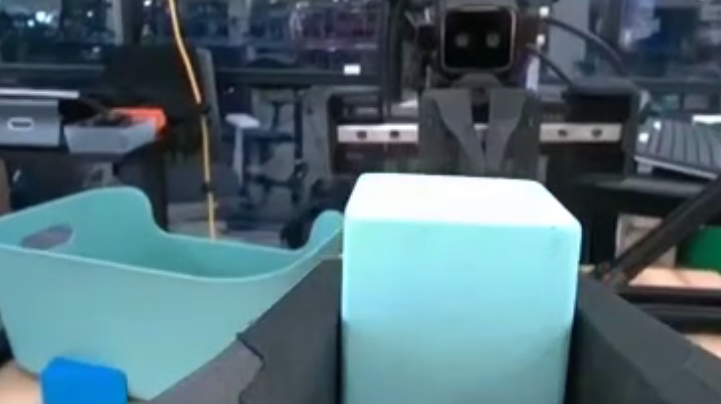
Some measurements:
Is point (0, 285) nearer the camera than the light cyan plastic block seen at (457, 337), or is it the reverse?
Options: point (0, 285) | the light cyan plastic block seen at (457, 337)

the light cyan plastic block seen at (457, 337)

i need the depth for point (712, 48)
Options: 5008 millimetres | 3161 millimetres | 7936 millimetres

3161 millimetres

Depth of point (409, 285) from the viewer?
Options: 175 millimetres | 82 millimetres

82 millimetres

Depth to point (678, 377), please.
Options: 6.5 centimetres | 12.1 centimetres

6.5 centimetres

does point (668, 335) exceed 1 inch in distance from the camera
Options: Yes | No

Yes

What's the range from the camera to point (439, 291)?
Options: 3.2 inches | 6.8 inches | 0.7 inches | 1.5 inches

3.2 inches

